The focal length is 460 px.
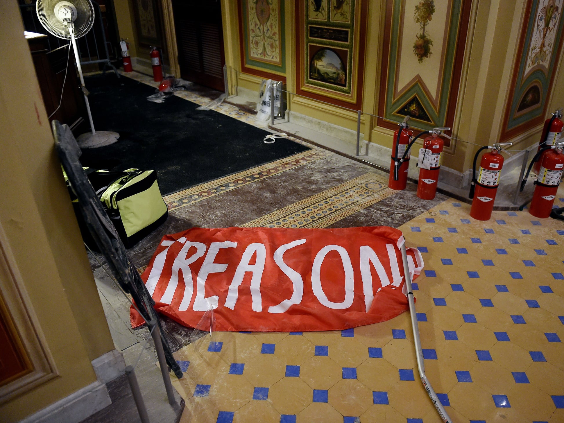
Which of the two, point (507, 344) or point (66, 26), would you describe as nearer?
point (507, 344)

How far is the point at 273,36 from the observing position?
733cm

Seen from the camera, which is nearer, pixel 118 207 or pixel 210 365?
pixel 210 365

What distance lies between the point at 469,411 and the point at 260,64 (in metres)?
6.51

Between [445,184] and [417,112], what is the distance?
35.5 inches

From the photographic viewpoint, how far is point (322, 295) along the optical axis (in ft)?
11.6

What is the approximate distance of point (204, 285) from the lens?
366 cm

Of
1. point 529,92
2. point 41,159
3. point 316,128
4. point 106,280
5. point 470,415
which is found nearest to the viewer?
point 41,159

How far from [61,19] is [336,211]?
421cm

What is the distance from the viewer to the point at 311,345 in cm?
314

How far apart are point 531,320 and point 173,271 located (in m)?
2.78

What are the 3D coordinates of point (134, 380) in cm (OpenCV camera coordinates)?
(-65, 74, 202)

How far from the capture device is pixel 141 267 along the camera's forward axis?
3.99 meters

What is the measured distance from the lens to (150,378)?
111 inches

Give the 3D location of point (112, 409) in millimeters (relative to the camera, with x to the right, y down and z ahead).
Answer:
(-950, 1114, 2580)

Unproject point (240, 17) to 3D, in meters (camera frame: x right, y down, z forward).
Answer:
(-0.71, -3.34, 7.89)

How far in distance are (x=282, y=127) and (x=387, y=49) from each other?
2.25 metres

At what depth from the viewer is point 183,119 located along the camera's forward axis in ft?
25.5

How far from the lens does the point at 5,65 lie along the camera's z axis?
1.89 m

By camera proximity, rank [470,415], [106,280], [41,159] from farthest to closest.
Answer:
[106,280] → [470,415] → [41,159]

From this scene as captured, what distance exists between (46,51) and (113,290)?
164 inches

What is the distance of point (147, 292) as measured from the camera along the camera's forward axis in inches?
114
